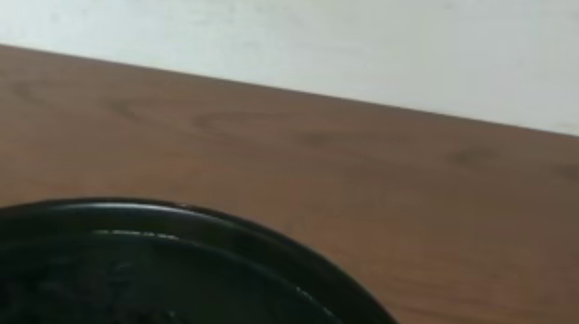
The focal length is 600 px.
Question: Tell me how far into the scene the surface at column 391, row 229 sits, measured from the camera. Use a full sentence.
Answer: The surface at column 391, row 229 lies at roughly 44.1 cm from the camera.

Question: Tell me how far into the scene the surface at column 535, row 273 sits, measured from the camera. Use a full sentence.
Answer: The surface at column 535, row 273 lies at roughly 40.8 cm from the camera.

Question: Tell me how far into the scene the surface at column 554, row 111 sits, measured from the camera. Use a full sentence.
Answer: The surface at column 554, row 111 lies at roughly 59.7 cm from the camera.

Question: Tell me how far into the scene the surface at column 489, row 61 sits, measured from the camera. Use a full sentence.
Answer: The surface at column 489, row 61 lies at roughly 59.0 cm from the camera.

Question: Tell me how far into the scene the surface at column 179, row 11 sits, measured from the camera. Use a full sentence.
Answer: The surface at column 179, row 11 lies at roughly 63.9 cm from the camera.

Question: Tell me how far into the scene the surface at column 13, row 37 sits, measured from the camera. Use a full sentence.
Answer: The surface at column 13, row 37 lies at roughly 70.2 cm from the camera.

